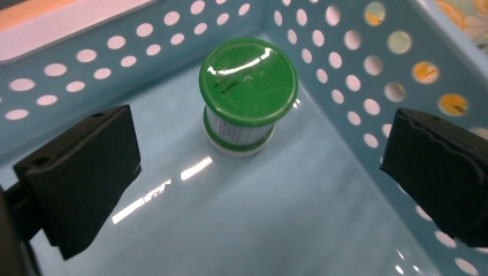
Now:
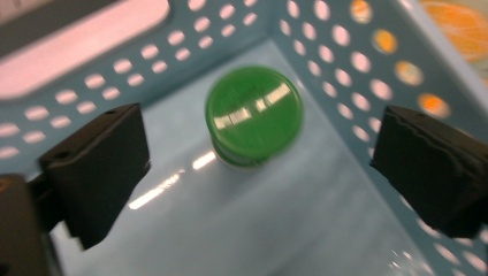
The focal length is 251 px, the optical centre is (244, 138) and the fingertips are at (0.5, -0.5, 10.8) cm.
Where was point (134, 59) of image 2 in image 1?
[129, 36]
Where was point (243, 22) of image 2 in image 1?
[237, 12]
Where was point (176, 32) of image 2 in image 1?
[173, 13]
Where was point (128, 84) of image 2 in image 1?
[120, 64]
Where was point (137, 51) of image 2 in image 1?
[133, 28]
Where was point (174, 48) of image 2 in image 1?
[169, 31]
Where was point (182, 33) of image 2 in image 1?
[178, 15]
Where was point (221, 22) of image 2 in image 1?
[217, 8]
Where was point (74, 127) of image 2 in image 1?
[61, 108]
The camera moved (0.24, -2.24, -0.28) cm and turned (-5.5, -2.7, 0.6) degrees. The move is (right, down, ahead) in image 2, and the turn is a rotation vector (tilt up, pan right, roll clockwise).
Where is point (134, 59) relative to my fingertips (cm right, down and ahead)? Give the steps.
Same point in image 1: (129, 36)
Lens distortion: small
Corrected for the turn = (129, 36) rotated by (5.5, 2.7, -0.6) degrees = (137, 10)
Parallax in y = 10 - 59 = -49 px
Pixels from centre = 10 - 138 = -128 px
Depth = (focal length * move down - pixels from centre * move ahead) / parallax = (251 * (-2.24) - (-128) * (-0.28)) / (-49) = (-562.24 - 35.84) / (-49) = -598.08 / (-49) = 12.2 cm
Right of the camera = (x - centre x) * depth / focal length = (134 - 244) * 12.2 / 251 = -5.3 cm
Down from the camera = (y - centre y) * depth / focal length = (59 - 138) * 12.2 / 251 = -3.8 cm
From the fingertips = (right, down, depth) - fingertips = (-5.3, -3.8, 12.2) - (0.5, -0.5, 10.8) = (-5.8, -3.3, 1.4) cm
Is that point where the fingertips would close? no
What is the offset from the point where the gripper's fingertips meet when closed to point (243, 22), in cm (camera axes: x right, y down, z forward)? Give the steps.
Same point in image 1: (237, 12)
Lens distortion: small
Corrected for the turn = (237, 12) rotated by (5.5, 2.7, -0.6) degrees = (247, -20)
Parallax in y = -20 - 22 = -42 px
Pixels from centre = -20 - 138 = -158 px
Depth = (focal length * move down - pixels from centre * move ahead) / parallax = (251 * (-2.24) - (-158) * (-0.28)) / (-42) = (-562.24 - 44.24) / (-42) = -606.48 / (-42) = 14.4 cm
Right of the camera = (x - centre x) * depth / focal length = (243 - 244) * 14.4 / 251 = -0.1 cm
Down from the camera = (y - centre y) * depth / focal length = (22 - 138) * 14.4 / 251 = -6.7 cm
From the fingertips = (right, down, depth) - fingertips = (-0.1, -6.7, 14.4) - (0.5, -0.5, 10.8) = (-0.6, -6.2, 3.6) cm
Is that point where the fingertips would close? no
